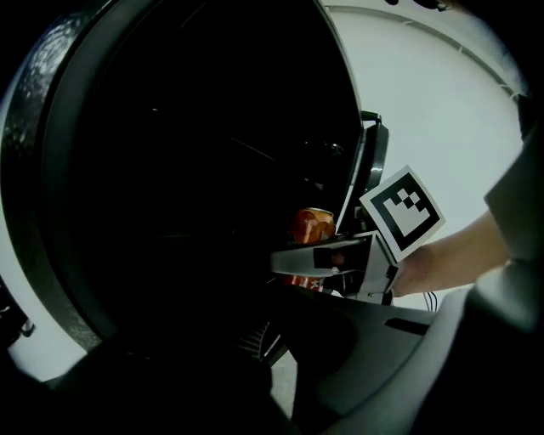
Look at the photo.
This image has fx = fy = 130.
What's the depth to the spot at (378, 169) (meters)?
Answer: 0.227 m, roughly.
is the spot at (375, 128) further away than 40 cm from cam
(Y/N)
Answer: N.
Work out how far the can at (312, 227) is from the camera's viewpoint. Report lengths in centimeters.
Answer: I'd estimate 14.5 cm.
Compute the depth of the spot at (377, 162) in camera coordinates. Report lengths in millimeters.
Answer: It's about 224 mm away.
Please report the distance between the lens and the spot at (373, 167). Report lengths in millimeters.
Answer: Maybe 227 mm.
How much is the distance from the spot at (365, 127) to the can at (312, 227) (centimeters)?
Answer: Somewhere around 29.4 cm.
